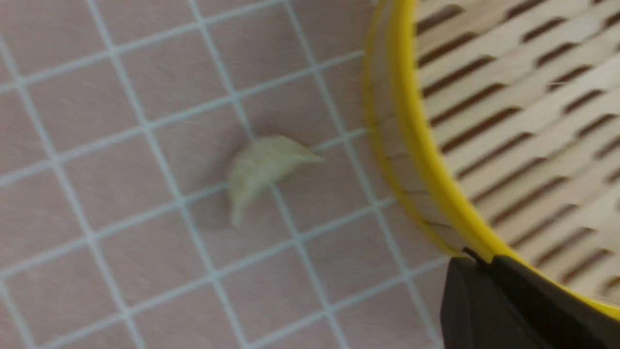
Camera distance of the spot at pixel 418,146?
Options: 52 millimeters | 183 millimeters | 343 millimeters | 98 millimeters
183 millimeters
quick check: the spot at pixel 84,117 or the spot at pixel 408,76 closer to cam?
Options: the spot at pixel 408,76 | the spot at pixel 84,117
the spot at pixel 408,76
how far away is the spot at pixel 572,41 from the spot at pixel 408,76
Options: 220 millimeters | 120 millimeters | 405 millimeters | 745 millimeters
120 millimeters
Roughly how far is the spot at pixel 418,146 from the spot at pixel 132,114 in the actual scene?
Options: 79 millimeters | 43 millimeters | 148 millimeters | 23 millimeters
148 millimeters
100 millimeters — is the spot at pixel 393,290 closer than that to the camera?
Options: Yes | No
No
I need to know if the spot at pixel 572,41 is closer than 100 millimeters to the camera.
Options: No | Yes
No
Depth estimate for the spot at pixel 117,165, please.
Options: 50 millimeters | 107 millimeters | 483 millimeters | 228 millimeters
228 millimeters
